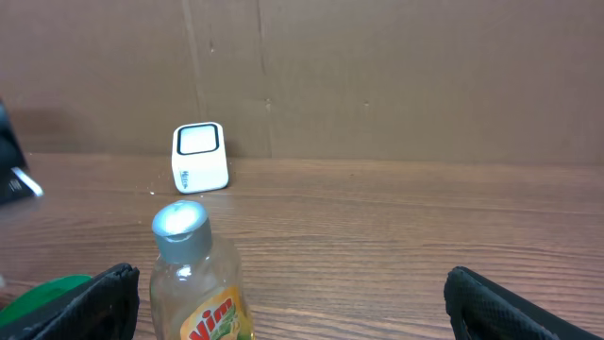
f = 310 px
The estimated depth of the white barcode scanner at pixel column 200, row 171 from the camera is 0.512 meters.
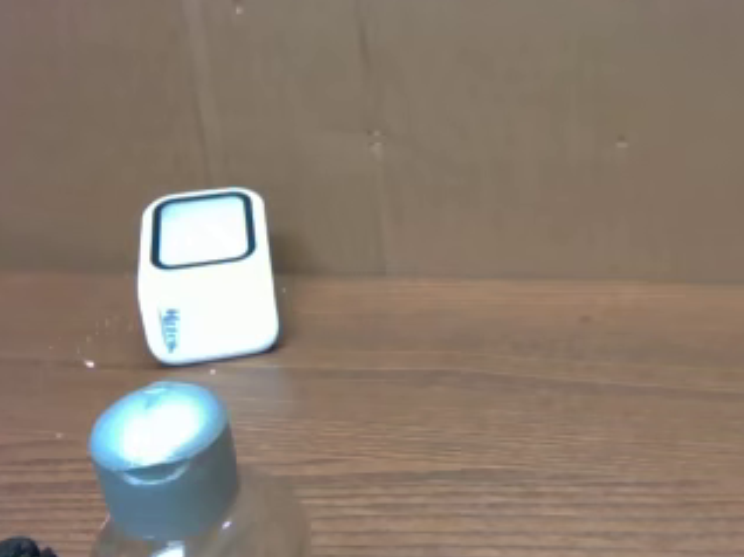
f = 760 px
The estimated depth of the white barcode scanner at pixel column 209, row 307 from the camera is 0.511 meters.
